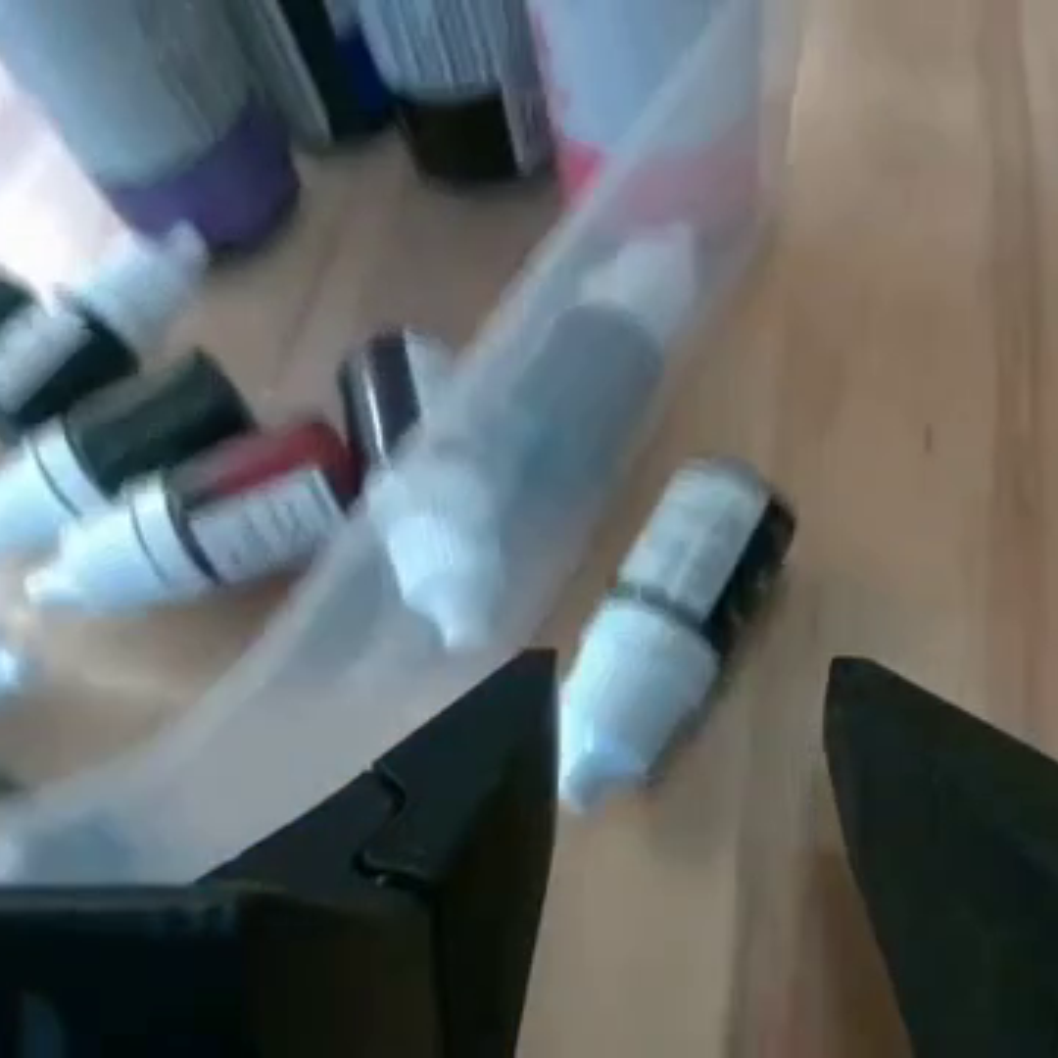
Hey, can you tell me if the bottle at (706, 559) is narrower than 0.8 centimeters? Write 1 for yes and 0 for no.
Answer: 0
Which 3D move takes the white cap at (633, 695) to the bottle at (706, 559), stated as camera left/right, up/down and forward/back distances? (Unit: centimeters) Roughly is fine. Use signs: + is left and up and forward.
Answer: [-1, 2, 1]
